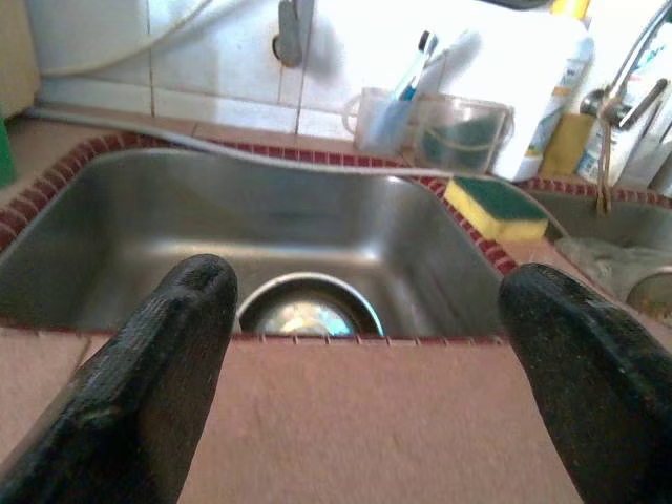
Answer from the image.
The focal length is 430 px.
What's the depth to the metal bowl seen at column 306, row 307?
I'd say 421 mm.
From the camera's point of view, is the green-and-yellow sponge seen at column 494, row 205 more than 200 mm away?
Yes.
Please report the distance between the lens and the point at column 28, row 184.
The camera is 347 mm from the point at column 28, row 184.
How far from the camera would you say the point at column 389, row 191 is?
Somewhere near 551 mm.
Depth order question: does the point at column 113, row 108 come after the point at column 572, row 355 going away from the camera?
Yes.
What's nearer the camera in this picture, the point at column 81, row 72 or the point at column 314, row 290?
Pretty sure it's the point at column 314, row 290.
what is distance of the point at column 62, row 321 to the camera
Around 356 mm.
